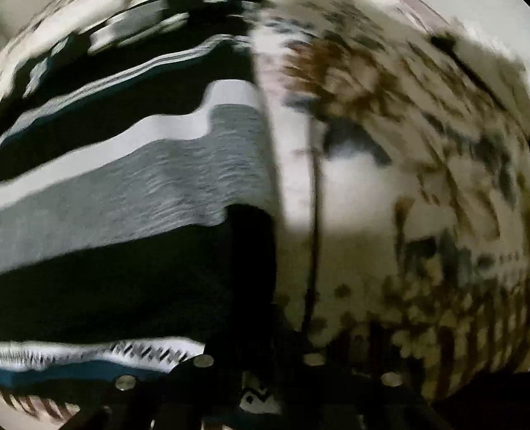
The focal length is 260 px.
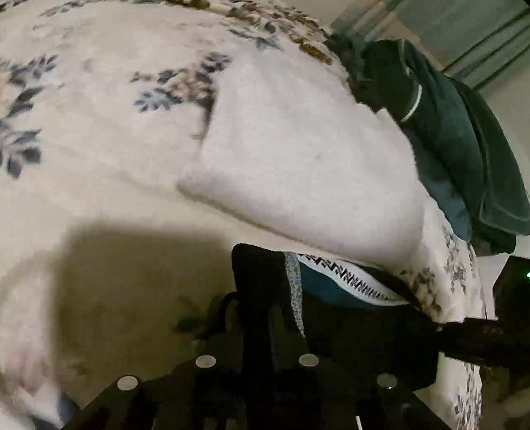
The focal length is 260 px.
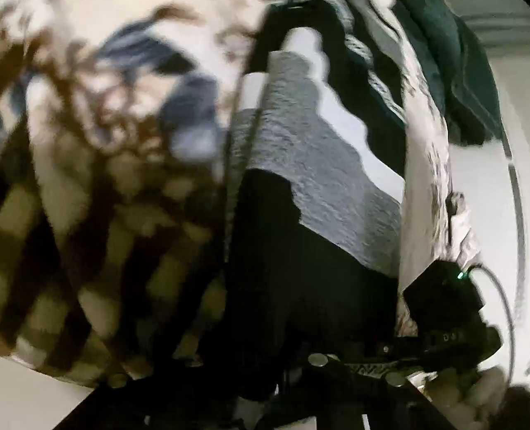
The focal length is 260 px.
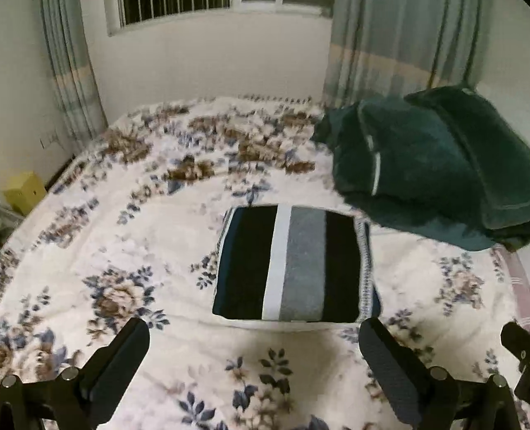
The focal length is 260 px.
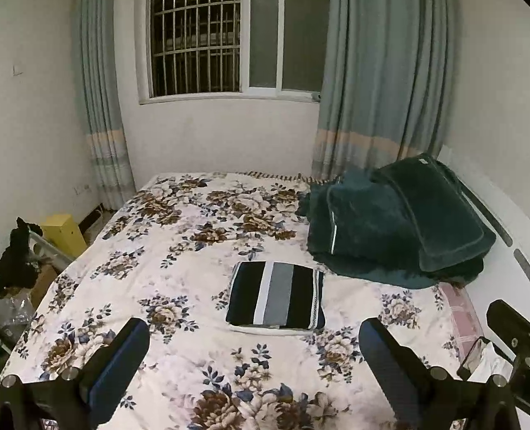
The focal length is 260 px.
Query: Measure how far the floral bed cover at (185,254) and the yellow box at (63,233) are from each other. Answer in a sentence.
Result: A straight line from the floral bed cover at (185,254) to the yellow box at (63,233) would be 1.373 m long.
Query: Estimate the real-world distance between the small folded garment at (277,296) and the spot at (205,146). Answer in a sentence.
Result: The distance of the small folded garment at (277,296) from the spot at (205,146) is about 1.667 m.
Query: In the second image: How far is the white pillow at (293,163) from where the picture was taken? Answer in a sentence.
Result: The white pillow at (293,163) appears at a camera distance of 0.215 m.
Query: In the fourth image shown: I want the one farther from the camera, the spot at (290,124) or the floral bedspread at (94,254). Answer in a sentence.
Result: Given the spot at (290,124) and the floral bedspread at (94,254), the farther one from the lens is the spot at (290,124).
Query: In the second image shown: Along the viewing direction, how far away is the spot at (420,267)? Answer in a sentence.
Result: The distance from the camera to the spot at (420,267) is 0.345 m.
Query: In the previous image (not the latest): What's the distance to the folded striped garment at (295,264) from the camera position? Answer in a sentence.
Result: The folded striped garment at (295,264) sits 0.421 m from the camera.
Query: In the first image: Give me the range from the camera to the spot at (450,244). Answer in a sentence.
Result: The camera sees the spot at (450,244) at a depth of 0.267 m.
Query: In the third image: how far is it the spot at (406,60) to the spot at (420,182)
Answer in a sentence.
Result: The straight-line distance between the spot at (406,60) and the spot at (420,182) is 0.361 m.
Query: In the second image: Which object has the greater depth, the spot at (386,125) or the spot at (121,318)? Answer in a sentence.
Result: Of the spot at (386,125) and the spot at (121,318), the one sitting further away is the spot at (386,125).
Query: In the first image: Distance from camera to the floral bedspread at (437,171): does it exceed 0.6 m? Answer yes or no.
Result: no
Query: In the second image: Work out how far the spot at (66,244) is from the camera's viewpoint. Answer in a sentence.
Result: The image puts the spot at (66,244) at a depth of 0.113 m.
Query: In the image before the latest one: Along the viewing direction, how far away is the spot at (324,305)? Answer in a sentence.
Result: Relative to the camera, the spot at (324,305) sits at a depth of 0.379 m.
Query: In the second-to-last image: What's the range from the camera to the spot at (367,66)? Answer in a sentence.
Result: The spot at (367,66) lies at roughly 1.137 m from the camera.
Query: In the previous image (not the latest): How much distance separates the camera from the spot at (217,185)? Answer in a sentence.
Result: Relative to the camera, the spot at (217,185) sits at a depth of 0.688 m.
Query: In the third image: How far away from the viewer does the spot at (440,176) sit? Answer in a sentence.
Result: The camera sees the spot at (440,176) at a depth of 0.600 m.
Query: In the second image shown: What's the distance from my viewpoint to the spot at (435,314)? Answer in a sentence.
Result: In camera coordinates, the spot at (435,314) has a depth of 0.321 m.
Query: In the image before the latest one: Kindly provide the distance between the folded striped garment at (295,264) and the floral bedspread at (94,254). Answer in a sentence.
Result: distance from the folded striped garment at (295,264) to the floral bedspread at (94,254) is roughly 0.469 m
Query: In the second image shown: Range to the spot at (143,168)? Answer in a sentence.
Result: The spot at (143,168) is at a depth of 0.165 m.
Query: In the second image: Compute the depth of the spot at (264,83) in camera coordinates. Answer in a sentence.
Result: Looking through the camera, the spot at (264,83) is about 0.229 m away.
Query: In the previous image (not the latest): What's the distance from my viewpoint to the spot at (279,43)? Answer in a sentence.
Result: The distance between the camera and the spot at (279,43) comes out to 1.334 m.
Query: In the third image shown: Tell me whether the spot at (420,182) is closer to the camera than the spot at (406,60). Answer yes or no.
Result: yes
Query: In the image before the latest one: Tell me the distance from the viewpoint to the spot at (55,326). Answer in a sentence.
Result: The image puts the spot at (55,326) at a depth of 0.369 m.
